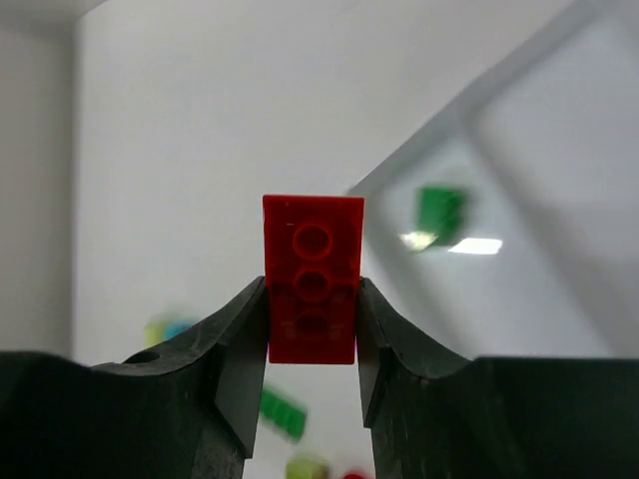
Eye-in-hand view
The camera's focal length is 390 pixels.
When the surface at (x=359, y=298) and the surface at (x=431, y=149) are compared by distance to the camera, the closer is the surface at (x=359, y=298).
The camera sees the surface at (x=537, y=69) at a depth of 255 mm.
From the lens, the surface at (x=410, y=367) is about 68 mm away.
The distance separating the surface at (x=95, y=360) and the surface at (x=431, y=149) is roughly 604 mm.
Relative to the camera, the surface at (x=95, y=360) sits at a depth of 610 mm.
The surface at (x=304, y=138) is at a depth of 369 mm.
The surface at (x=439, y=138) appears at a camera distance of 291 mm.
